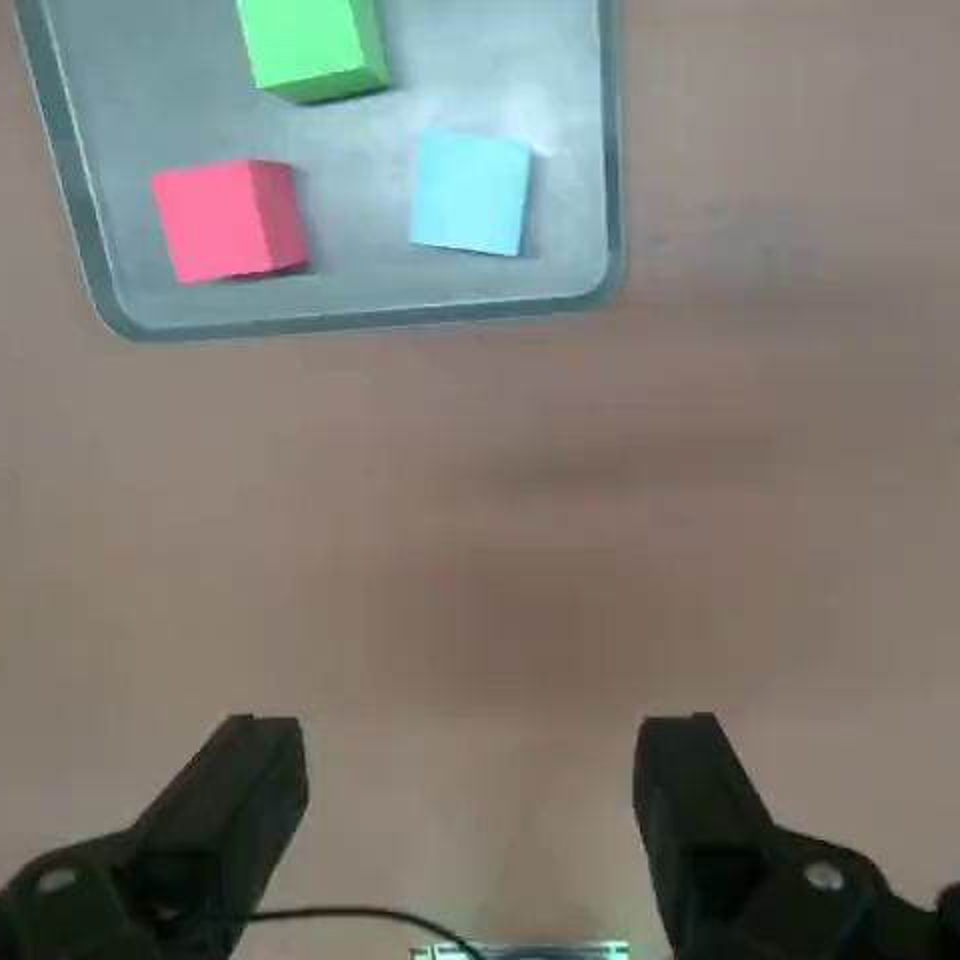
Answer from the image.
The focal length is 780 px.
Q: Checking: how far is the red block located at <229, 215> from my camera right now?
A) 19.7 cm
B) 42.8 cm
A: B
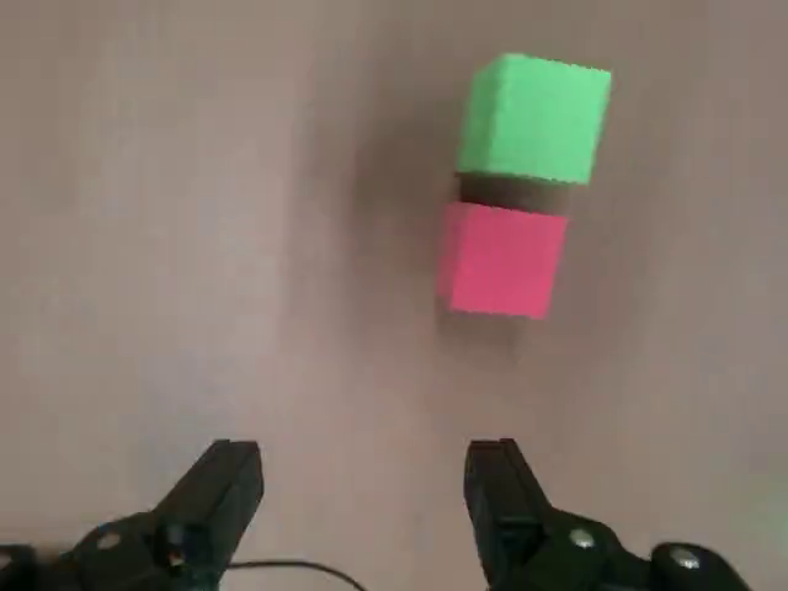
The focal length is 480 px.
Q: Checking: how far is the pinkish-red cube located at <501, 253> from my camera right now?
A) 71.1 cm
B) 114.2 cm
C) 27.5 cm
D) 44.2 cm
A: C
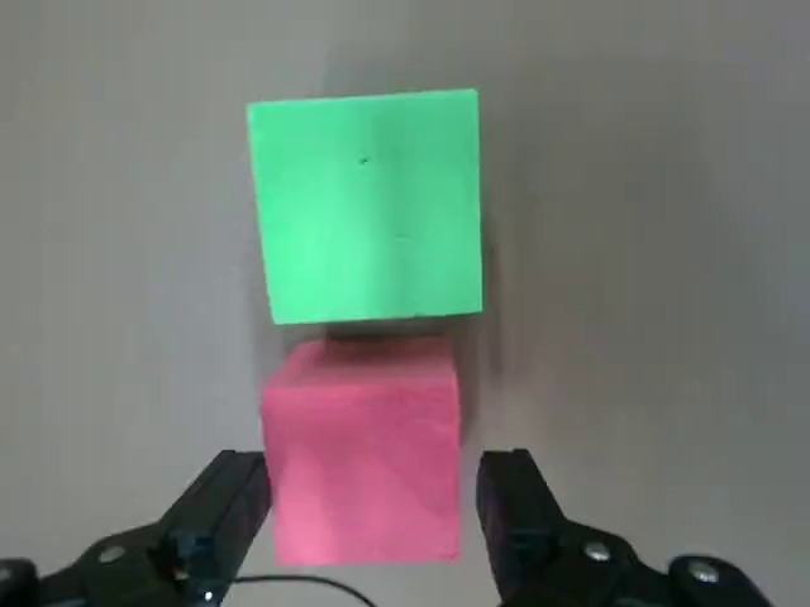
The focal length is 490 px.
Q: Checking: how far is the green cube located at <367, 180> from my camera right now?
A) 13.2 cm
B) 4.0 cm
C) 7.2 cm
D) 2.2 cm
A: A
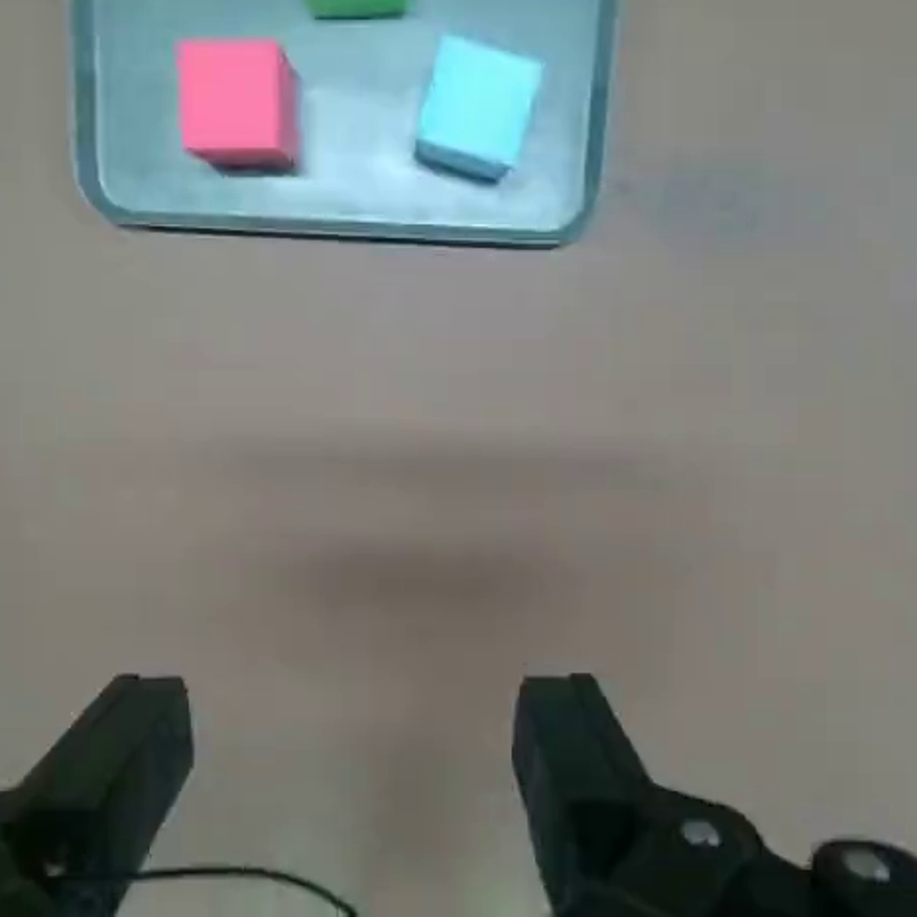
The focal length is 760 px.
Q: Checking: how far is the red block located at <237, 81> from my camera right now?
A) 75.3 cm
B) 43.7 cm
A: B
